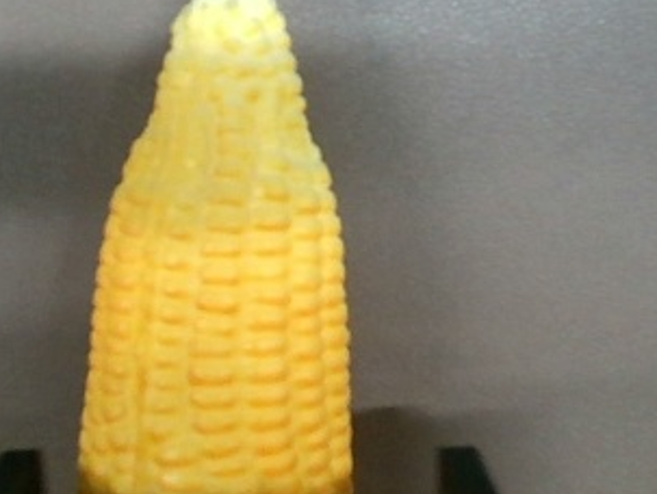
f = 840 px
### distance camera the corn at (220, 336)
roughly 5 inches

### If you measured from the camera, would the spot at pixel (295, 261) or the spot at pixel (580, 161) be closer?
the spot at pixel (295, 261)

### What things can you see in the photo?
There is an ear of corn on a plain grey surface, with two dark gripper tips at the bottom edge.

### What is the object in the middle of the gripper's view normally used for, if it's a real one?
It is normally eaten as food.

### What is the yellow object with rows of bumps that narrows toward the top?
An ear of corn

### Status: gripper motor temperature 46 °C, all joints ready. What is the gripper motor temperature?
46 °C

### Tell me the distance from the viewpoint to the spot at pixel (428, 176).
roughly 6 inches

